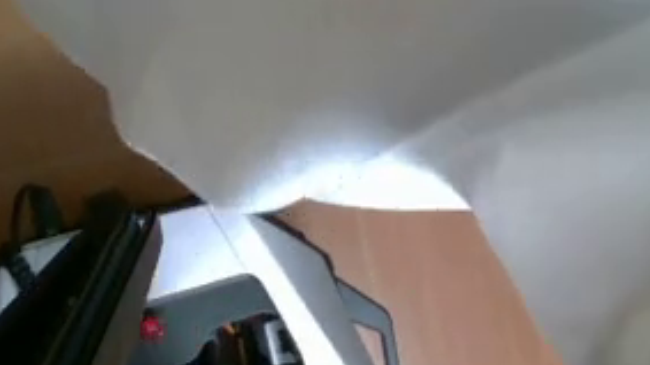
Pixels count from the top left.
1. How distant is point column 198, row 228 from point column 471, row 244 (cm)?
around 60.2 centimeters
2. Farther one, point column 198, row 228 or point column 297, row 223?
point column 297, row 223
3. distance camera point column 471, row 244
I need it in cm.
around 130.6 centimeters
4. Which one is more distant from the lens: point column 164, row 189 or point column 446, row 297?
point column 446, row 297
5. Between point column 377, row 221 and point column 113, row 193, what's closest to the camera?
point column 113, row 193
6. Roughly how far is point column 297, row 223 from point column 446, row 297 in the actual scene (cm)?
around 31.3 centimeters
